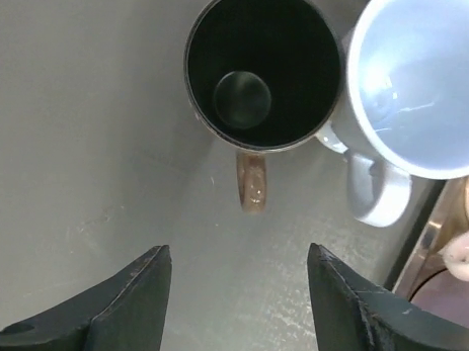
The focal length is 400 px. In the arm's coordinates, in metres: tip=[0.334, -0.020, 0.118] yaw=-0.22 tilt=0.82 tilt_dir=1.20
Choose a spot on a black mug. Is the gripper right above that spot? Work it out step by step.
Black mug: pixel (261, 68)
Going straight down, the gripper lands at: (214, 226)
Offset right in the image: about 0.026 m
Offset up in the image: about 0.093 m
Image right, in the arm's axes = (cos(yaw), sin(yaw)) = (cos(-0.22), sin(-0.22)) = (0.976, -0.218)
Image up, in the arm's axes = (-sin(yaw), cos(yaw)) = (0.218, 0.976)
Move = offset right * image right + offset up * image up = 0.026 * (0.976, -0.218) + 0.093 * (0.218, 0.976) = (0.046, 0.085) m
Target = tip + move = (0.334, -0.020) + (0.046, 0.085) = (0.380, 0.065) m
Distance to move = sqrt(0.046^2 + 0.085^2) = 0.097 m
Lined up (within 0.02 m)? 0.097 >= 0.02, so no
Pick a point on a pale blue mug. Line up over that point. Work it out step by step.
Pale blue mug: pixel (443, 68)
Going straight down, the gripper lands at: (214, 226)
Offset right in the image: about 0.108 m
Offset up in the image: about 0.084 m
Image right, in the arm's axes = (cos(yaw), sin(yaw)) = (cos(-0.22), sin(-0.22)) = (0.976, -0.218)
Image up, in the arm's axes = (-sin(yaw), cos(yaw)) = (0.218, 0.976)
Move = offset right * image right + offset up * image up = 0.108 * (0.976, -0.218) + 0.084 * (0.218, 0.976) = (0.124, 0.058) m
Target = tip + move = (0.334, -0.020) + (0.124, 0.058) = (0.458, 0.038) m
Distance to move = sqrt(0.124^2 + 0.058^2) = 0.137 m
Lined up to begin with (within 0.02 m)? 0.137 >= 0.02, so no
